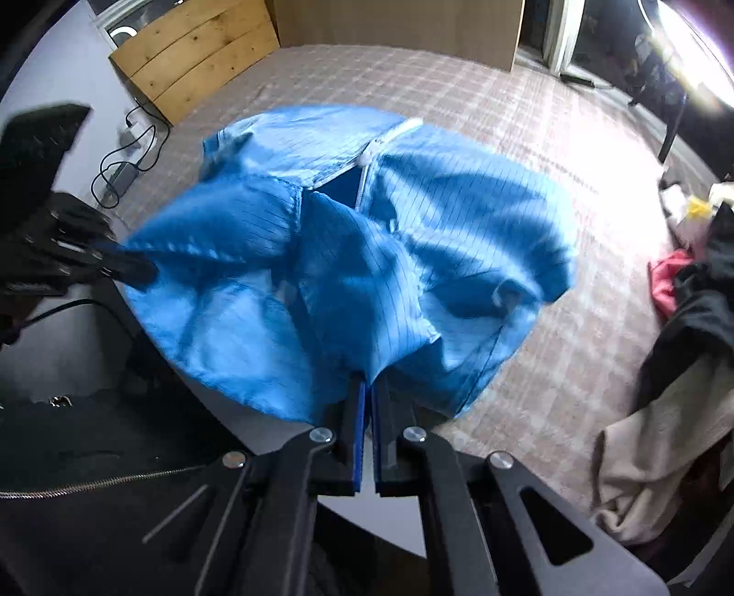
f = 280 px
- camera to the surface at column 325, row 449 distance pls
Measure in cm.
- 7.4 centimeters
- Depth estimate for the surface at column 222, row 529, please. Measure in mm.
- 42 millimeters
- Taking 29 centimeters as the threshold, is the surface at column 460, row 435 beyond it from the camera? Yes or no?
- no
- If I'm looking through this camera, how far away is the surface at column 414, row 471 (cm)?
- 6.8 centimeters
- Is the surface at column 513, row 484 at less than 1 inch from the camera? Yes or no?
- no
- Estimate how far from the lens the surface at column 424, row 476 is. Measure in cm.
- 6.3 centimeters
